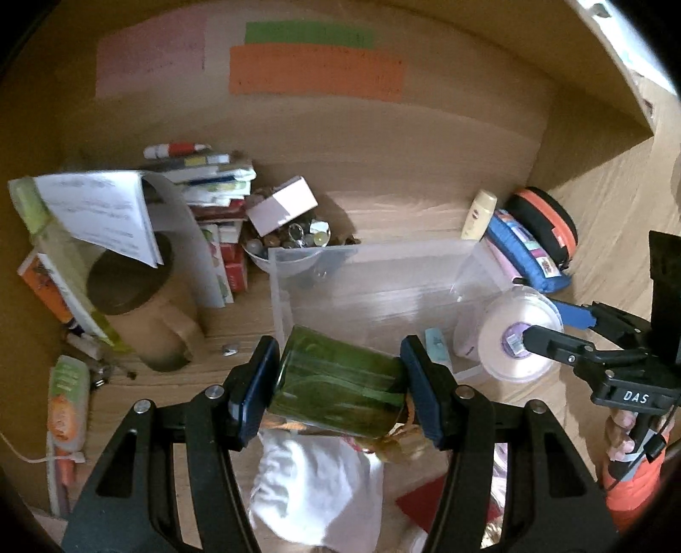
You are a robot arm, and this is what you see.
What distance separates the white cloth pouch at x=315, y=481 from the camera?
The white cloth pouch at x=315, y=481 lies at roughly 0.131 m from the camera.
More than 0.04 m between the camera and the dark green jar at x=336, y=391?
Yep
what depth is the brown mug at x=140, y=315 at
In camera coordinates, the brown mug at x=140, y=315 has a depth of 0.150 m.
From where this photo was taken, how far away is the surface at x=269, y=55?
The depth of the surface at x=269, y=55 is 0.200 m.
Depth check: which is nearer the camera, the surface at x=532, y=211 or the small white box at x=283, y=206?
Of the surface at x=532, y=211 and the small white box at x=283, y=206, the camera is closer to the small white box at x=283, y=206.
